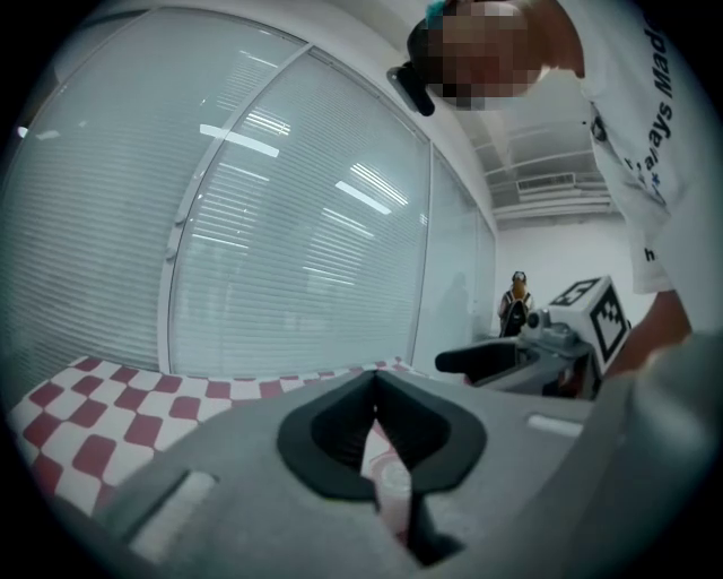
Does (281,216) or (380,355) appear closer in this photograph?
(281,216)

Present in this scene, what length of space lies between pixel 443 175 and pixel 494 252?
223.2 centimetres

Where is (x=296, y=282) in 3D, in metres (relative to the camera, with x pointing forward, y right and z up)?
(0.611, -0.264, 0.026)

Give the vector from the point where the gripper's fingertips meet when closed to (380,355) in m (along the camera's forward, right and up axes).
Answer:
(0.805, 0.065, -0.319)

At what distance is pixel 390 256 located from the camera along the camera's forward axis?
0.94 meters

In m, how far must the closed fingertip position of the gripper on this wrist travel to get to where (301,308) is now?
0.58

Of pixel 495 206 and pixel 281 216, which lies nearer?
pixel 281 216

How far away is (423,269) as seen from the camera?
3.796ft

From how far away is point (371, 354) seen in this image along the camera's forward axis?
34.29 inches

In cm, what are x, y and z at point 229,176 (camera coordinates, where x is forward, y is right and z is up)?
(42.1, -46.4, 38.0)

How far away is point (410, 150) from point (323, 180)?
869 millimetres

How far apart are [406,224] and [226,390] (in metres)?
1.16

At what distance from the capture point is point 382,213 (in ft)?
2.91

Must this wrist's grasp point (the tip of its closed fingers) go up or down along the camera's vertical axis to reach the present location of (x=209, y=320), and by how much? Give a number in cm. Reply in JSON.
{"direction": "down", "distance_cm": 4.6}

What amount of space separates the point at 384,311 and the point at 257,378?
671mm

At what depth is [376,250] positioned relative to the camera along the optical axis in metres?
0.87

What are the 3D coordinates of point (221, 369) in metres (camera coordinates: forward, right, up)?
(0.433, -0.480, -0.266)

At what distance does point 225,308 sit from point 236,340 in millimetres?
116

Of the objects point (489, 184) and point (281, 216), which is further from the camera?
point (489, 184)

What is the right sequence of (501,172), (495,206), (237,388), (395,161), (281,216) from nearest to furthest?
(237,388)
(281,216)
(395,161)
(501,172)
(495,206)

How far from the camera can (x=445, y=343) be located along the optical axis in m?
1.48

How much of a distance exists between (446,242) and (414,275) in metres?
0.60

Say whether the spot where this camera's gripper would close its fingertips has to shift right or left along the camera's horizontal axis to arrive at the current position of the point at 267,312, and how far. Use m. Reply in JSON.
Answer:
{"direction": "left", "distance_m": 0.358}

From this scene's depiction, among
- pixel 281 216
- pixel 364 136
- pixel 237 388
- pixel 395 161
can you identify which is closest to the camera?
pixel 237 388

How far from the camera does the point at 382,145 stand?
0.87 metres

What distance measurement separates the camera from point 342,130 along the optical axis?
27.09 inches

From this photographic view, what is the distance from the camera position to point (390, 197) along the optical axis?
3.022ft
